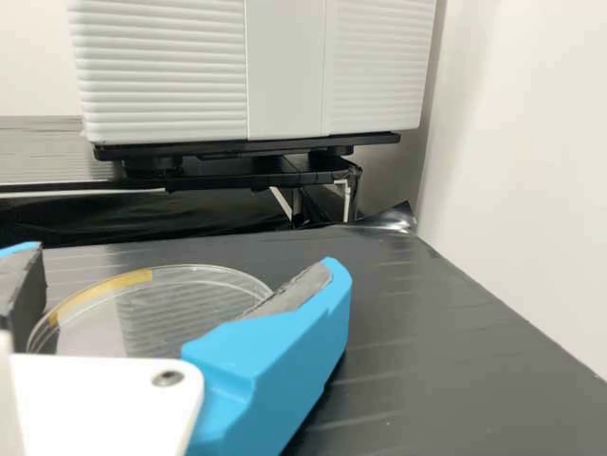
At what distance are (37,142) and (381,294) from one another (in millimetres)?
645

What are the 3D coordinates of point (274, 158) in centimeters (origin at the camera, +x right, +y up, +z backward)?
(-3.4, 8.3, -51.1)

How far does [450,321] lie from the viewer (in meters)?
0.18

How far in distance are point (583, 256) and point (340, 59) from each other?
25.8 cm

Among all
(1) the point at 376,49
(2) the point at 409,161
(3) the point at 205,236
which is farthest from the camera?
(3) the point at 205,236

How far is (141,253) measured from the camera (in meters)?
0.24

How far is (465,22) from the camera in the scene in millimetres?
406

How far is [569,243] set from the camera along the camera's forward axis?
0.33 m

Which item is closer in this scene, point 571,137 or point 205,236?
point 571,137

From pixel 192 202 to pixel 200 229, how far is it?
0.17 meters

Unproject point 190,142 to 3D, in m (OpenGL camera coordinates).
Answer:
(-0.102, 0.077, -0.388)

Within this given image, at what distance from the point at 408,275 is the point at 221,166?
1.000 feet

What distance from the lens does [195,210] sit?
97.2 cm

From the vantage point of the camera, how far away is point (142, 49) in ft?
1.06

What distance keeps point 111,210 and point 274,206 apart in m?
0.36

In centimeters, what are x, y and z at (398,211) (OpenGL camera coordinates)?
(6.3, 1.1, -27.9)

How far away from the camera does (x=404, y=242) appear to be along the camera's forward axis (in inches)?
10.02

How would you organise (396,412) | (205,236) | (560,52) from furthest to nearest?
(205,236)
(560,52)
(396,412)

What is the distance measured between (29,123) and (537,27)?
932 millimetres

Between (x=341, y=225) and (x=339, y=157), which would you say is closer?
(x=341, y=225)

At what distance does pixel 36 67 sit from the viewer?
3.547ft

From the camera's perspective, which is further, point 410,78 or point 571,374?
point 410,78

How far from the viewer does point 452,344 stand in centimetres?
16.2
